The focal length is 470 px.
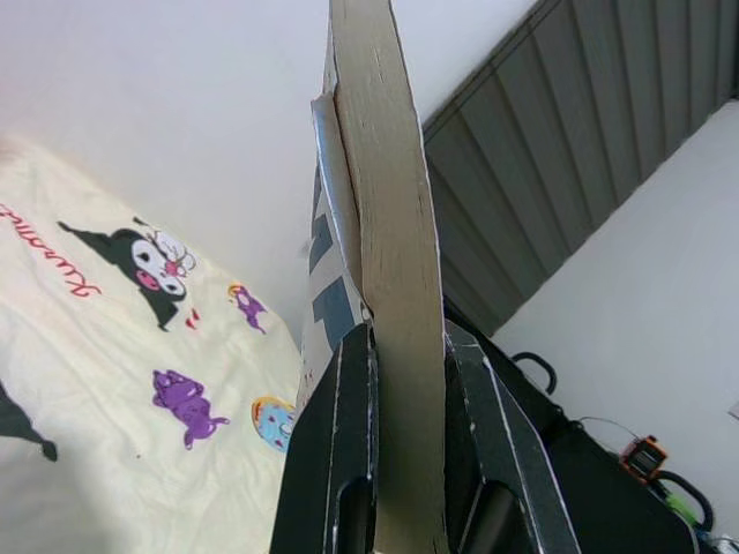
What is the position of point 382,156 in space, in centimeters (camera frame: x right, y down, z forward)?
(0.2, -2.4, 9.8)

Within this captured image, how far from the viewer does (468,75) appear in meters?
1.01

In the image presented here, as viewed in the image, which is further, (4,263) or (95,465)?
(4,263)

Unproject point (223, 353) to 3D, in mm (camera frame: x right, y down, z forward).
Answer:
(-251, 136, 789)

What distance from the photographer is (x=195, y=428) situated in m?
0.58

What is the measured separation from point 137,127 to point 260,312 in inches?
17.61

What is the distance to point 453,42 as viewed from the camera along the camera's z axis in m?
0.94

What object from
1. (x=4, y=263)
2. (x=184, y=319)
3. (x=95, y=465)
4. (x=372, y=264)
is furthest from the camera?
(x=184, y=319)

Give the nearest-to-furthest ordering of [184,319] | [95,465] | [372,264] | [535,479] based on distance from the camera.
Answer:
[535,479] → [372,264] → [95,465] → [184,319]

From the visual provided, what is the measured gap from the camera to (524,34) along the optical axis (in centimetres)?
100.6

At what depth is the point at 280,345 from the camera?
3.316ft

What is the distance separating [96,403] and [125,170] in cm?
48.1

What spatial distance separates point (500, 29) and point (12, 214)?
0.94m

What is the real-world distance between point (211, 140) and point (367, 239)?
33.30 inches

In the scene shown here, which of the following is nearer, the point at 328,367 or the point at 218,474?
the point at 328,367

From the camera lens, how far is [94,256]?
69.6cm

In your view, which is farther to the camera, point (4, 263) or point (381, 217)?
point (4, 263)

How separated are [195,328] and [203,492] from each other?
33.0 cm

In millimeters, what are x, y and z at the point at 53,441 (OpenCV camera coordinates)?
(-276, 147, 403)

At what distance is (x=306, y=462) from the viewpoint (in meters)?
0.07

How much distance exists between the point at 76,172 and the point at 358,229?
85.4cm

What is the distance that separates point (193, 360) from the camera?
700 millimetres

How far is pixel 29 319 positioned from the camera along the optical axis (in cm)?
48.6
